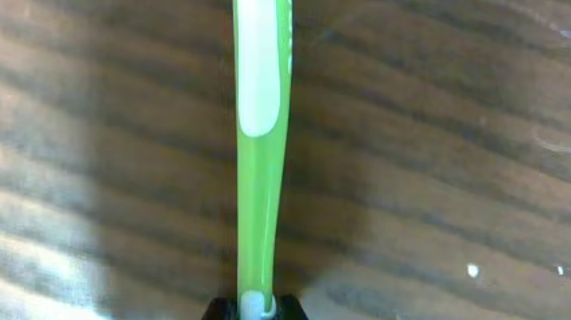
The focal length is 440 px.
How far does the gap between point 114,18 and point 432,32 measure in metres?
0.063

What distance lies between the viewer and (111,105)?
8.8cm

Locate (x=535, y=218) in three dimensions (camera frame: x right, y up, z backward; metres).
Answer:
(0.054, -0.013, -0.100)

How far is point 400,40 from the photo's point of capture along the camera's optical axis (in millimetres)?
89

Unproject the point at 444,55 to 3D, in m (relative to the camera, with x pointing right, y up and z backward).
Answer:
(0.031, 0.021, -0.090)

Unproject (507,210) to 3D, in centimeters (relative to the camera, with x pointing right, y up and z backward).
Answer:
(4.8, -1.1, -9.9)

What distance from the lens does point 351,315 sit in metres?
0.103

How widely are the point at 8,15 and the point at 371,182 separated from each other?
0.271ft

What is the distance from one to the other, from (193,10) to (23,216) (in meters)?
0.059

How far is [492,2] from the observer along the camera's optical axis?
3.49 inches

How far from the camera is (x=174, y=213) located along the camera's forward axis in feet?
0.310

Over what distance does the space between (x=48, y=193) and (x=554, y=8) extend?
0.363ft

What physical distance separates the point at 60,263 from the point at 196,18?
6.3 cm

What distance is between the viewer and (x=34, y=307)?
0.098 meters

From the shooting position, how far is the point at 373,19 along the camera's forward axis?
88 mm

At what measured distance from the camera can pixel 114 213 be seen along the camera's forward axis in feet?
0.307

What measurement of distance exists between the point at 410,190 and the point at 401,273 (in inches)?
0.78

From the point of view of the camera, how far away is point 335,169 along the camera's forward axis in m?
0.094
